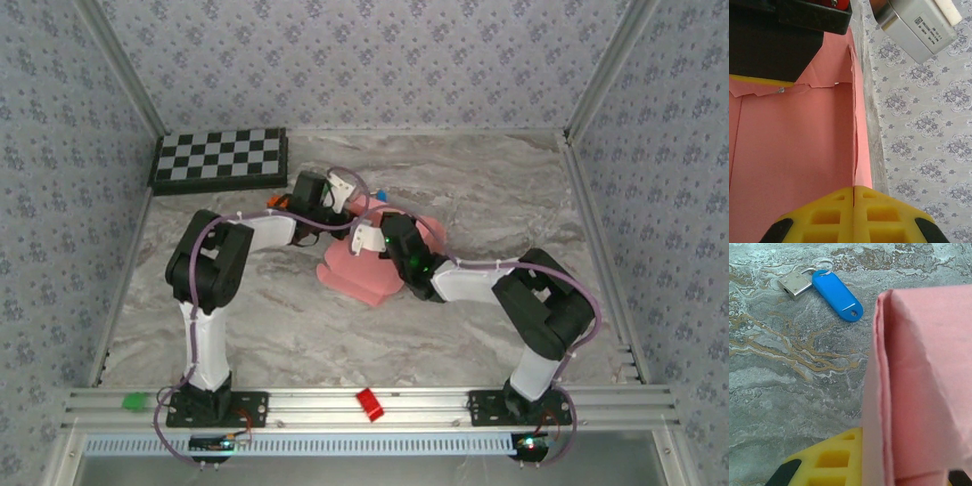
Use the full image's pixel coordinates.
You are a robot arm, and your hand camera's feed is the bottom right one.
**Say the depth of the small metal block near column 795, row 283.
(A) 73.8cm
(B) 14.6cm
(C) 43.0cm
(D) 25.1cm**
B

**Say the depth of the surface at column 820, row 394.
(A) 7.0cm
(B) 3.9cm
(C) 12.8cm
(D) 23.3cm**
C

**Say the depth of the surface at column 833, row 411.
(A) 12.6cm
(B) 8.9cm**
A

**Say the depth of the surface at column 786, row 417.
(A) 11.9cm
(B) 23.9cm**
A

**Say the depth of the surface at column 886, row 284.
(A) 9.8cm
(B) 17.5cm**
B

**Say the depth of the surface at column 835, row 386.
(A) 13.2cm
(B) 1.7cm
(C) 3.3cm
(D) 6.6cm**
A

